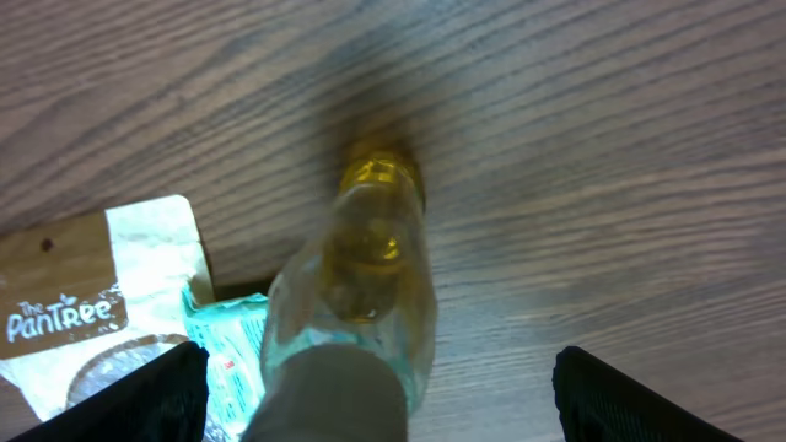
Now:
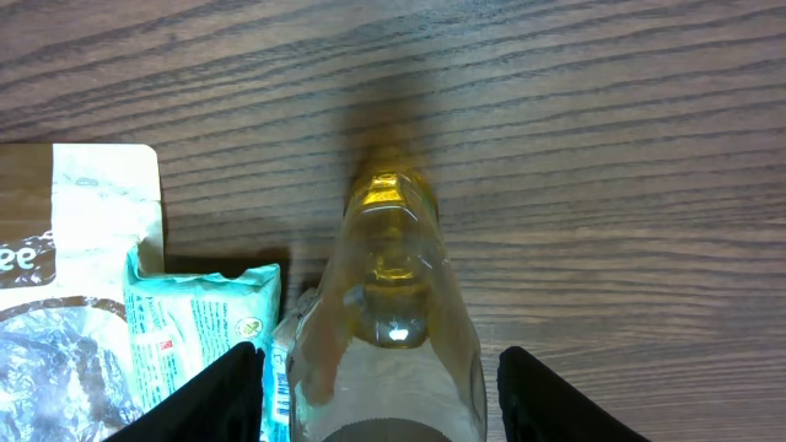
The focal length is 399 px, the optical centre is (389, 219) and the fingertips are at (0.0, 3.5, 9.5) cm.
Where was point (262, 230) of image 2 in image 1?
[289, 249]
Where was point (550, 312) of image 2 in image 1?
[576, 273]
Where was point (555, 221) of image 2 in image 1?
[559, 185]
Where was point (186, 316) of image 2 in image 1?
[239, 336]
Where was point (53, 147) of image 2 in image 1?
[106, 213]
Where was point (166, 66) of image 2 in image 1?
[181, 124]
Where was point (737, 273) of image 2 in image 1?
[763, 197]
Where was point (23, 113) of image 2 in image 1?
[79, 190]
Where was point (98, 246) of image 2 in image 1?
[157, 289]
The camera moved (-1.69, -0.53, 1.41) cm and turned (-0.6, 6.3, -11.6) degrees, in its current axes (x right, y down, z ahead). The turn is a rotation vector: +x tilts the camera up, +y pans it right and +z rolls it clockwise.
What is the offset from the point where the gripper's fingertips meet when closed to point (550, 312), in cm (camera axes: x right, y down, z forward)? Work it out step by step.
Same point in image 1: (576, 273)
Lens distortion: small
With the camera's turn undone = (576, 273) rotated by (0.6, -6.3, 11.6) degrees = (512, 297)
Shift in x = 512 - 550 = -38 px
Pixels from centre = 512 - 389 = 123 px
Depth = (focal length × move right - pixels from centre × move ahead) / shift = (399 × (-1.69) - 123 × 1.41) / (-38) = (-674.31 - 173.43) / (-38) = -847.74 / (-38) = 22.3 cm
Right of the camera = (x - centre x) × depth / focal length = (550 - 389) × 22.3 / 399 = 9.0 cm
Down from the camera = (y - centre y) × depth / focal length = (312 - 219) × 22.3 / 399 = 5.2 cm
From the fingertips = (right, down, depth) - fingertips = (9.0, 5.2, 22.3) - (0.0, 3.5, 9.5) = (9.0, 1.7, 12.8) cm
Between the fingers? no
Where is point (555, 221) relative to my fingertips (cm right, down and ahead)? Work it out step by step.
Same point in image 1: (559, 185)
Lens distortion: small
With the camera's turn undone = (559, 185) rotated by (0.6, -6.3, 11.6) degrees = (513, 211)
Shift in x = 513 - 555 = -42 px
Pixels from centre = 513 - 389 = 124 px
Depth = (focal length × move right - pixels from centre × move ahead) / shift = (399 × (-1.69) - 124 × 1.41) / (-42) = (-674.31 - 174.84) / (-42) = -849.15 / (-42) = 20.2 cm
Right of the camera = (x - centre x) × depth / focal length = (555 - 389) × 20.2 / 399 = 8.4 cm
Down from the camera = (y - centre y) × depth / focal length = (221 - 219) × 20.2 / 399 = 0.1 cm
From the fingertips = (right, down, depth) - fingertips = (8.4, 0.1, 20.2) - (0.0, 3.5, 9.5) = (8.4, -3.4, 10.7) cm
Between the fingers? no
